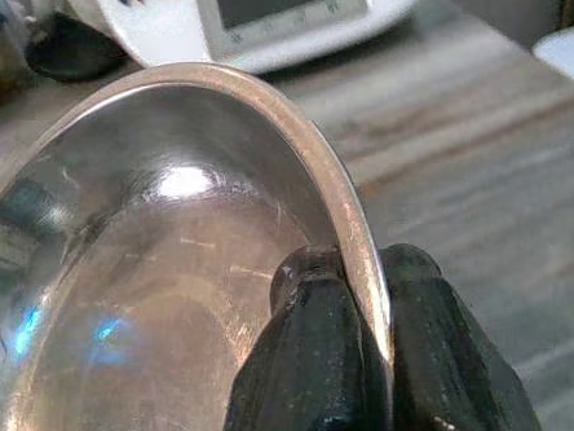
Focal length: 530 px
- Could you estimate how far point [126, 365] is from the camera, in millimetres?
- approximately 153 millimetres
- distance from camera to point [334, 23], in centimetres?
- approximately 36.2 centimetres
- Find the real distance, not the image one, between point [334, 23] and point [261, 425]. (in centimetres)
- approximately 34.1 centimetres
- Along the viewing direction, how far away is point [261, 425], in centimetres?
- approximately 5.9 centimetres
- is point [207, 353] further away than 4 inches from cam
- yes
